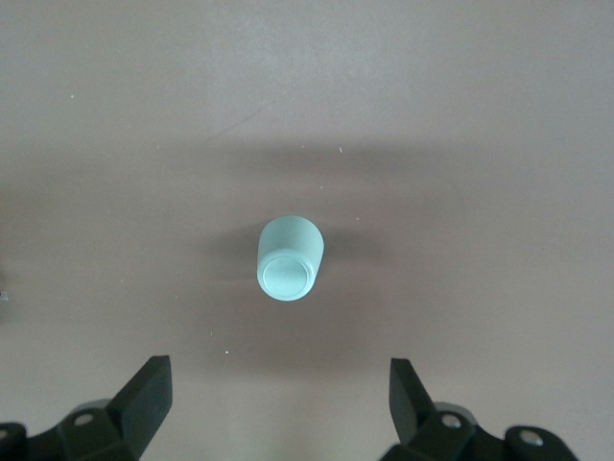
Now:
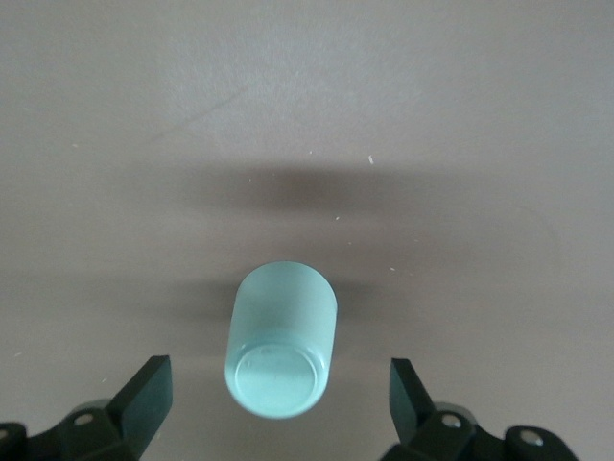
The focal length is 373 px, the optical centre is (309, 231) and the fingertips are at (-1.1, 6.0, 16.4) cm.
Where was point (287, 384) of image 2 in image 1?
[292, 281]
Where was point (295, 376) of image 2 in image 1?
[296, 276]
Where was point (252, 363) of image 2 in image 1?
[273, 268]
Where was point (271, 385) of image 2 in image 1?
[283, 281]
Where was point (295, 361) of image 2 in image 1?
[296, 267]
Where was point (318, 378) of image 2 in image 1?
[309, 277]
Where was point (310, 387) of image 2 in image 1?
[304, 282]
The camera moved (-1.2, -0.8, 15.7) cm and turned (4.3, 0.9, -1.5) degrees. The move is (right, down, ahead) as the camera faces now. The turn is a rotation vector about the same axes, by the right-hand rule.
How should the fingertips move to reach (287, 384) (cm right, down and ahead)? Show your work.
Match in image 1: (292, 281)
Lens distortion: small
Without the rotation = (292, 281) rotated by (-4.3, -0.9, 1.5) degrees = (284, 309)
Disparity in y = 309 - 384 = -75 px
Pixels from centre = 309 - 231 = 78 px
Depth = (focal length · move down - pixels from centre · move ahead) / disparity = (373 · (-0.8) - 78 · 15.7) / (-75) = (-298.4 - 1224.6) / (-75) = -1523 / (-75) = 20.3 cm
Right of the camera = (x - centre x) · depth / focal length = (287 - 309) · 20.3 / 373 = -1.2 cm
Down from the camera = (y - centre y) · depth / focal length = (384 - 231) · 20.3 / 373 = 8.3 cm
From the fingertips = (right, down, depth) - fingertips = (-1.2, 8.3, 20.3) - (-1.1, 6.0, 16.4) = (-0.1, 2.3, 3.9) cm
If I closed now, would that point be between the fingertips? no
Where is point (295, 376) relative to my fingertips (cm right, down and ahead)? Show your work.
Match in image 1: (296, 276)
Lens distortion: small
Without the rotation = (296, 276) rotated by (-4.3, -0.9, 1.5) degrees = (288, 304)
Disparity in y = 304 - 376 = -72 px
Pixels from centre = 304 - 231 = 73 px
Depth = (focal length · move down - pixels from centre · move ahead) / disparity = (373 · (-0.8) - 73 · 15.7) / (-72) = (-298.4 - 1146.1) / (-72) = -1444.5 / (-72) = 20.1 cm
Right of the camera = (x - centre x) · depth / focal length = (295 - 309) · 20.1 / 373 = -0.8 cm
Down from the camera = (y - centre y) · depth / focal length = (376 - 231) · 20.1 / 373 = 7.8 cm
From the fingertips = (right, down, depth) - fingertips = (-0.8, 7.8, 20.1) - (-1.1, 6.0, 16.4) = (0.3, 1.8, 3.7) cm
If I closed now, would that point be between the fingertips? no
